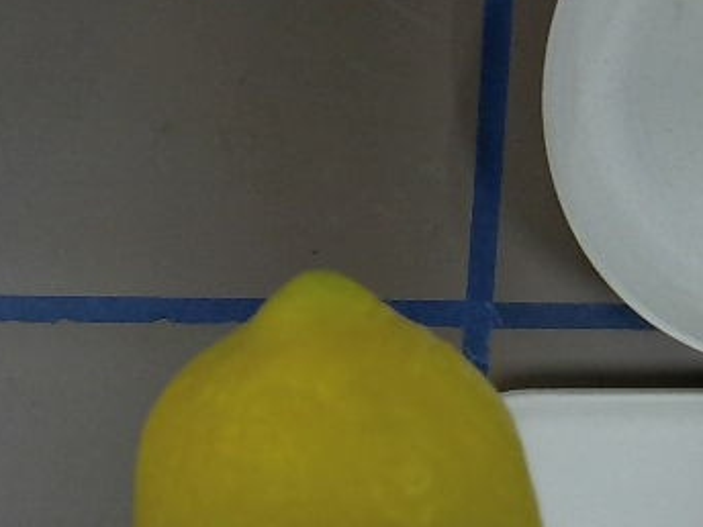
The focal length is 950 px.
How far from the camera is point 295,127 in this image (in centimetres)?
33.0

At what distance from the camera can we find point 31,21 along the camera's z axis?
31.1cm

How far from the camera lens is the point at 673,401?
364 mm

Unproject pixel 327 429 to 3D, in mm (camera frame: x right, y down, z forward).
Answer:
(-3, 20, 116)

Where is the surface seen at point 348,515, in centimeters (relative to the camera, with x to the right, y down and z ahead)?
(0.0, 3.0, 11.3)

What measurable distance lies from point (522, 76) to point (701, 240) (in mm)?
88

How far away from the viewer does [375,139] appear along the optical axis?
1.098 feet

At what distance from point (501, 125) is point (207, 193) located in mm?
105

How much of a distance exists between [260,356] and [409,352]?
0.065 feet

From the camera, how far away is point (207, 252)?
0.337 m

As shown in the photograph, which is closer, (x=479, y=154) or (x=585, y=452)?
(x=479, y=154)

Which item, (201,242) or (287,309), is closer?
(287,309)

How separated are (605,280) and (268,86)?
0.131 m

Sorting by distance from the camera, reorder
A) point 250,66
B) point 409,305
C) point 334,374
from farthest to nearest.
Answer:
point 409,305 > point 250,66 > point 334,374

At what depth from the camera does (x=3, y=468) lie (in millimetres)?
348

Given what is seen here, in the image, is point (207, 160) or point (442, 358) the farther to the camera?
point (207, 160)

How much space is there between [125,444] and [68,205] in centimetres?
9.3

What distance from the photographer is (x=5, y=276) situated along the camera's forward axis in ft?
1.085

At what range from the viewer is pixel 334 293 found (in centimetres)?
13.1

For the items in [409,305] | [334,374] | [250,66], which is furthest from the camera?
[409,305]

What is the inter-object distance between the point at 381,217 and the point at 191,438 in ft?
0.740

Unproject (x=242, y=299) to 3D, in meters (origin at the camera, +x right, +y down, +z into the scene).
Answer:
(-0.040, 0.013, 0.343)

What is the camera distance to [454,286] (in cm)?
35.1
